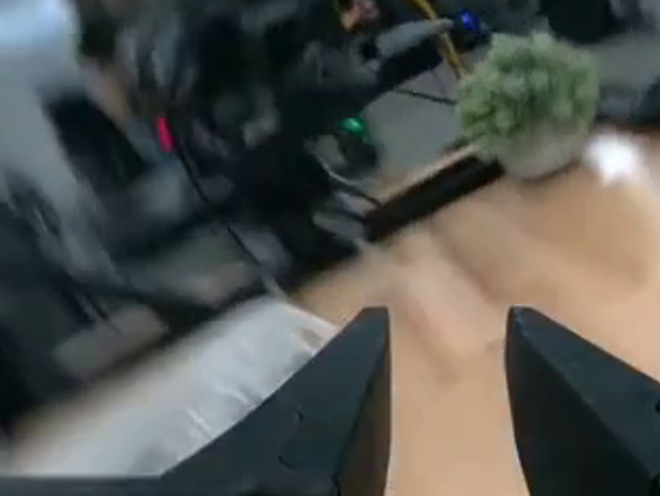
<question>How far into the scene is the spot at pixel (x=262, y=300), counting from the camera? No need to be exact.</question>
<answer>0.75 m</answer>
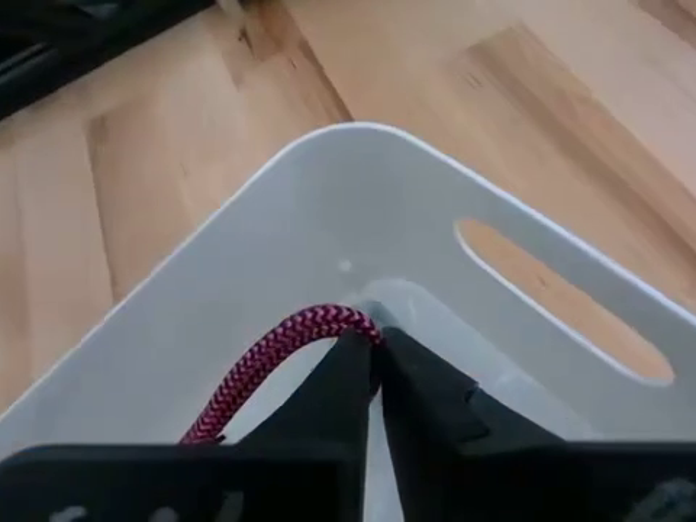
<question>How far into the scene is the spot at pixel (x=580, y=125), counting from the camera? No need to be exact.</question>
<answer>0.19 m</answer>
